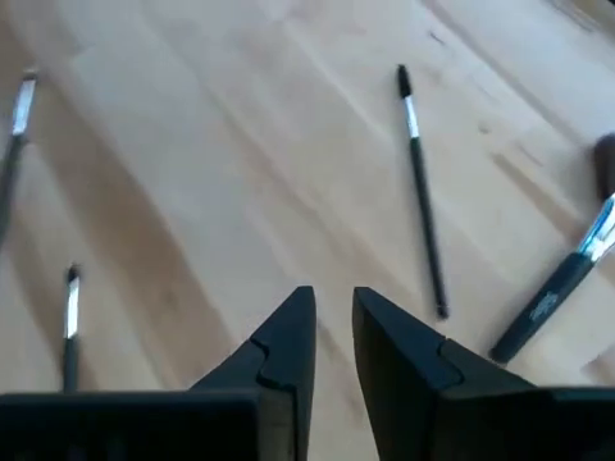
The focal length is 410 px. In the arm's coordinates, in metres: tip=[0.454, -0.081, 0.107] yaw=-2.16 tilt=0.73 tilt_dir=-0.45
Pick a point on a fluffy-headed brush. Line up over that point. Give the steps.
Fluffy-headed brush: at (582, 275)
Where the gripper would land: (348, 342)
Error right in the picture ≈ 0.118 m
Error up in the picture ≈ 0.030 m
Picture right, in the arm's axes = (cos(yaw), sin(yaw)) = (cos(-2.16), sin(-2.16)) = (-0.556, -0.831)
Picture up, in the arm's axes = (-sin(yaw), cos(yaw)) = (0.831, -0.556)
Move = error right × picture right + error up × picture up = 0.118 × (-0.556, -0.831) + 0.030 × (0.831, -0.556) = (-0.041, -0.115) m
Target = tip + move = (0.454, -0.081) + (-0.041, -0.115) = (0.413, -0.196) m
Length of the move = √((-0.041)² + (-0.115)²) = 0.122 m
Lined up before the move (within 0.02 m)? 0.122 ≥ 0.02, so no
